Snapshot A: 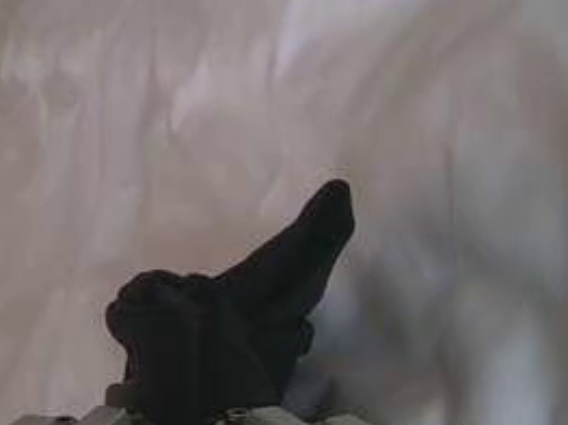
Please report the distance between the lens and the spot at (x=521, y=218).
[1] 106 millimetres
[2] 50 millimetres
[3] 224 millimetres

[3]

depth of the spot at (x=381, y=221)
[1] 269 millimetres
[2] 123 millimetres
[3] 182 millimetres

[1]

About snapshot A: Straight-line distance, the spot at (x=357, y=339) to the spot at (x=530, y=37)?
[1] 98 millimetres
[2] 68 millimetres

[1]

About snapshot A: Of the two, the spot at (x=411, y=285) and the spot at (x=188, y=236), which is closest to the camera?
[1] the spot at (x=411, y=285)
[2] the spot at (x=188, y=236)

[1]

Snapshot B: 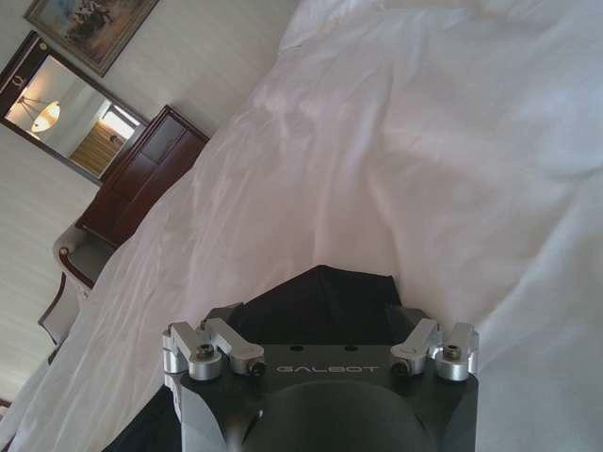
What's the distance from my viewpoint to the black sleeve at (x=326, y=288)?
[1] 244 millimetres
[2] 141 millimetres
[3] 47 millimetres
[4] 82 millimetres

[1]

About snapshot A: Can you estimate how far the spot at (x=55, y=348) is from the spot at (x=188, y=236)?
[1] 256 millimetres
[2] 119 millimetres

[2]

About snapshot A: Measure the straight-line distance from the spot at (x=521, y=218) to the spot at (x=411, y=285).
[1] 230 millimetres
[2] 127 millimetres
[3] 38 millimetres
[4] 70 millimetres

[3]

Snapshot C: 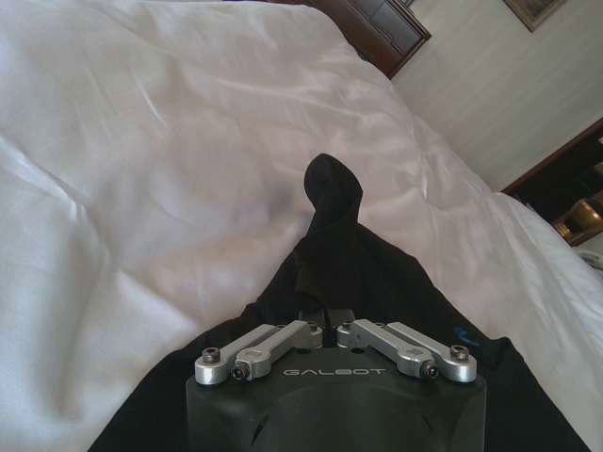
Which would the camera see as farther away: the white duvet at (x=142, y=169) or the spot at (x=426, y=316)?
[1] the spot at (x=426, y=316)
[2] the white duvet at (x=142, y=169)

[1]

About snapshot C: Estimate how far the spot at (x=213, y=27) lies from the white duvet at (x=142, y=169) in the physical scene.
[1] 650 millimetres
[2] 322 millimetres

[2]

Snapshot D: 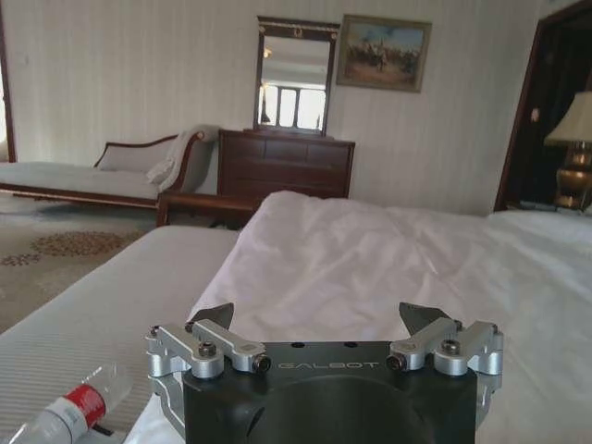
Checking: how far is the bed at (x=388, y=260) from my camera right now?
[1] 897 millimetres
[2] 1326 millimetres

[1]

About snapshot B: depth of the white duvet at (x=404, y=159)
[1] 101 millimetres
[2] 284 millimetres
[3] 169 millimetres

[2]

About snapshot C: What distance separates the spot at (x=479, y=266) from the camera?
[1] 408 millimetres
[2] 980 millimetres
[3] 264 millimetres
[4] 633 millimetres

[4]

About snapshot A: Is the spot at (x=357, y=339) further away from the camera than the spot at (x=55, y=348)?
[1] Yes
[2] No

[2]

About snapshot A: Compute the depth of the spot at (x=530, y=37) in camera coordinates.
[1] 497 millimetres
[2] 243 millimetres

[2]

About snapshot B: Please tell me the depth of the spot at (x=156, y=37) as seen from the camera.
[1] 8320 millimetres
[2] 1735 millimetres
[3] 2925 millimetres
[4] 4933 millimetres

[3]

